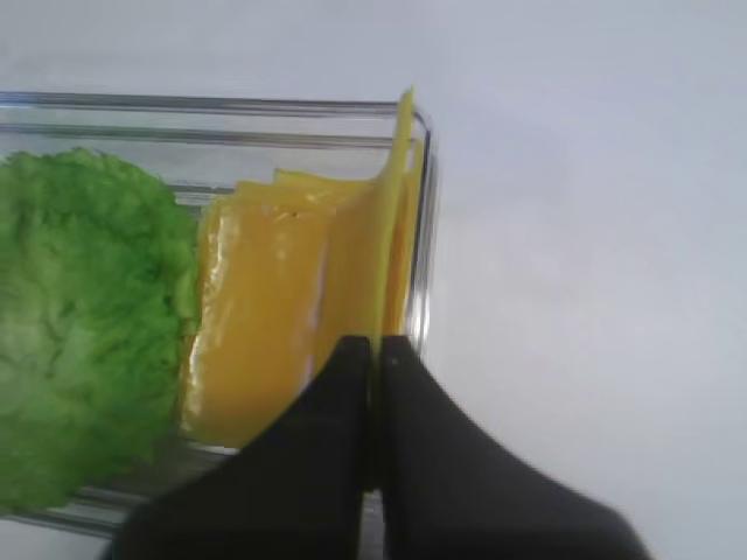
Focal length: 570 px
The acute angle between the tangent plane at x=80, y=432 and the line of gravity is 52 deg.
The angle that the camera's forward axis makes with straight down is 14 deg.
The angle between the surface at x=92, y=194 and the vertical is 85 deg.
